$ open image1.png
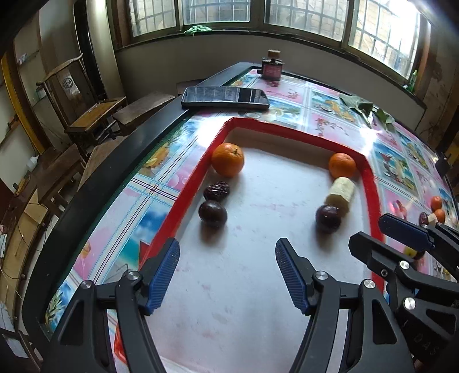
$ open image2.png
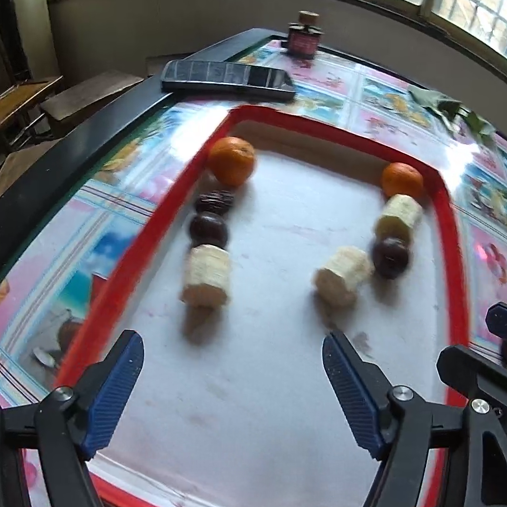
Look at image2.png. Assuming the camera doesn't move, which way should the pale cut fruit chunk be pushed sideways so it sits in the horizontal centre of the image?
Left.
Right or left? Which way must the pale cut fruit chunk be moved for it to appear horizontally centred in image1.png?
Left.
